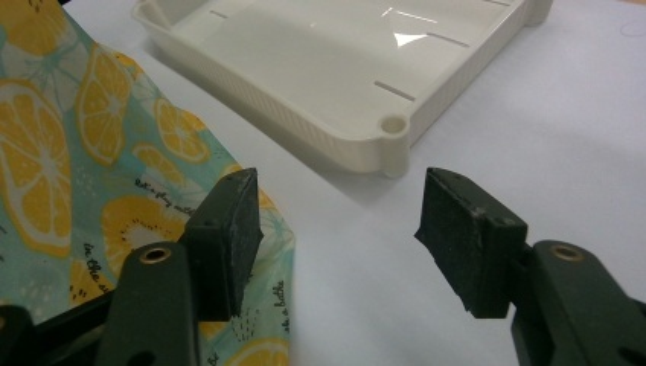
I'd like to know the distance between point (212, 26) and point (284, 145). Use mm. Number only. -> 198
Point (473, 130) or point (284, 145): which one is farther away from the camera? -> point (284, 145)
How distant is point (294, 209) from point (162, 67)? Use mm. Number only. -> 231
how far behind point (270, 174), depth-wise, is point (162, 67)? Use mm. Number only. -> 106
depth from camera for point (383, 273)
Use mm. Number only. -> 168
